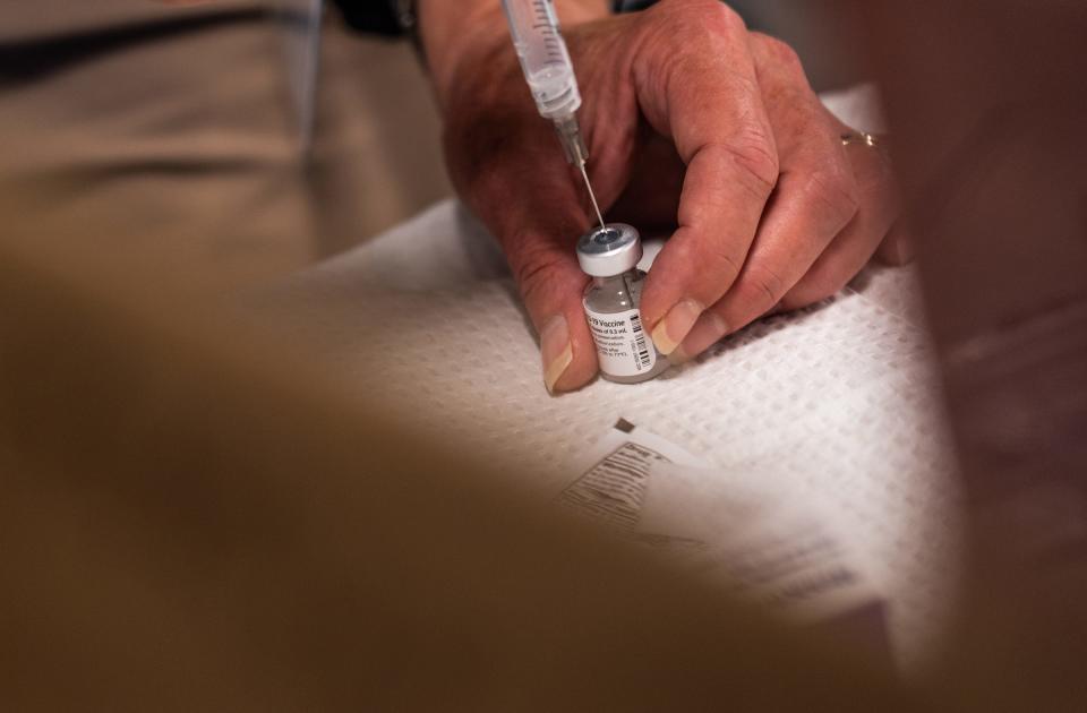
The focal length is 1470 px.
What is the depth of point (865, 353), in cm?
32.0
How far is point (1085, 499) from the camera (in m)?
0.200
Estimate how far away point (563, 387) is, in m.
0.336
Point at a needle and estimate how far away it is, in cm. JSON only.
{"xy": [592, 196], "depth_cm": 34.3}
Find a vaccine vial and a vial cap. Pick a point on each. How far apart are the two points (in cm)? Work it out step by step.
Vaccine vial: at (617, 303), depth ≈ 32.8 cm
Vial cap: at (609, 250), depth ≈ 32.1 cm
Difference across the image ≈ 1.2 cm
Depth difference = 32.8 - 32.1 = 0.7 cm
Distance = sqrt(difference across the image^2 + depth difference^2) = sqrt(1.2^2 + 0.7^2) = 1.4 cm
